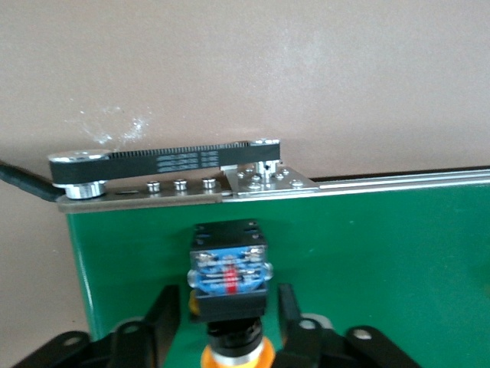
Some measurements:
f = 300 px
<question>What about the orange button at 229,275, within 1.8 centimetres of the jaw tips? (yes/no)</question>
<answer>No.</answer>
